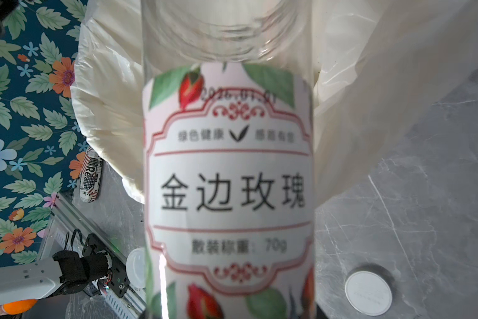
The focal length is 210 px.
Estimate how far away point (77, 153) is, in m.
0.719
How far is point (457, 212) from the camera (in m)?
0.305
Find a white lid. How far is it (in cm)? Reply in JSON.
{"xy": [368, 293], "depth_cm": 34.1}
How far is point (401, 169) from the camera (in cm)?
33.7
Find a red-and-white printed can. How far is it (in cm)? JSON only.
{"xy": [93, 162], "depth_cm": 60.8}
